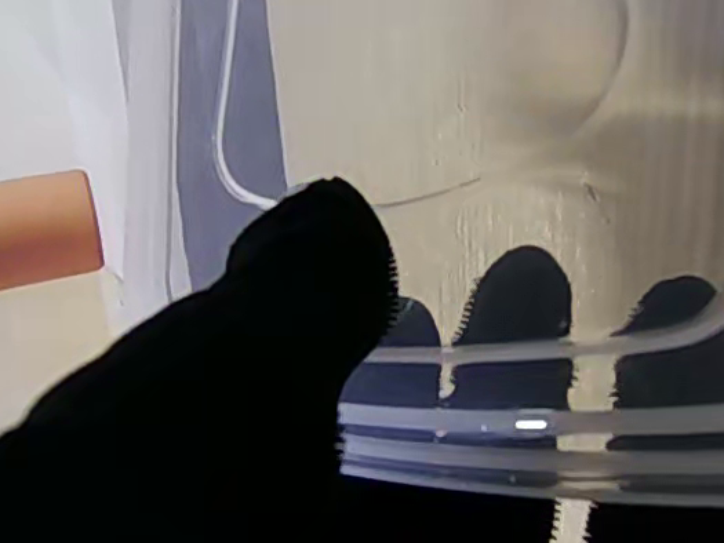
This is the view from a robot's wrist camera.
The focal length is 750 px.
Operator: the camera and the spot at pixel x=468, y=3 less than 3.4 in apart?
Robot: nope
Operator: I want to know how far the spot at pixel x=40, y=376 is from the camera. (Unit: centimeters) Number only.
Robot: 48.2
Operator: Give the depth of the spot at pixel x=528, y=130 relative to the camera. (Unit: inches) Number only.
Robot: 6.5
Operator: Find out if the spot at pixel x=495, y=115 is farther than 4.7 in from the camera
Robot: yep
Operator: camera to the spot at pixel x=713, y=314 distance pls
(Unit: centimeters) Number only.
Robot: 12.4
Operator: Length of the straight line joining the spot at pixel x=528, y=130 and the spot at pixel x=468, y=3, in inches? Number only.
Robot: 1.4
